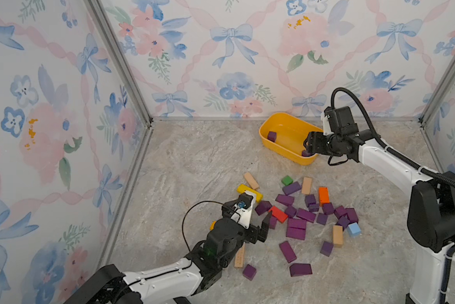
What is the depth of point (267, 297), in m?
0.803
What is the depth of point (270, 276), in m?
0.841
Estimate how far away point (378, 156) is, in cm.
64.5
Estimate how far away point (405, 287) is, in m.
0.823
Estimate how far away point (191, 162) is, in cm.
109.3
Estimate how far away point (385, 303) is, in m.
0.797
